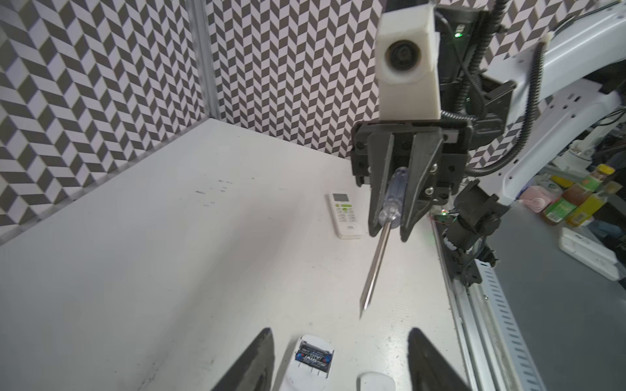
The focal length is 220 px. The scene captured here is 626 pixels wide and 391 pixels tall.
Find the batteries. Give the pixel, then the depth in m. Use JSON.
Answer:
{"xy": [313, 357], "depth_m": 0.294}

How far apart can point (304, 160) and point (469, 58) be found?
1.631ft

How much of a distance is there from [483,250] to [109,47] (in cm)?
83.1

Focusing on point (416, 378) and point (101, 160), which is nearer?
point (416, 378)

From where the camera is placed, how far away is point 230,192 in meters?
0.483

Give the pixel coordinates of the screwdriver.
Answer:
(379, 250)

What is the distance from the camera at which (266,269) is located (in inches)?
14.76

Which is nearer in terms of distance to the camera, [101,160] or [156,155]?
[101,160]

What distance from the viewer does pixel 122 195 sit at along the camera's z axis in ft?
1.350

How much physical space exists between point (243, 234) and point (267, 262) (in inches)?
2.94

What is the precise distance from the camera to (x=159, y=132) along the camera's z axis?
0.551m

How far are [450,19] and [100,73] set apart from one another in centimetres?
57.6

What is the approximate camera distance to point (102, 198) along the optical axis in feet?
1.303

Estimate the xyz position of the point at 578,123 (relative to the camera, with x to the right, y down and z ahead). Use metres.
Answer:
(0.359, -0.129, 0.327)

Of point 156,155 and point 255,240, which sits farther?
point 156,155

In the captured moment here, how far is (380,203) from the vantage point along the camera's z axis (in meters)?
0.164

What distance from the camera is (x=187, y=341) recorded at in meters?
0.281

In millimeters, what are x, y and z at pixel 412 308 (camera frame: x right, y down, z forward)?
(135, 157, 393)

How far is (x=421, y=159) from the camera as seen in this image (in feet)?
0.543
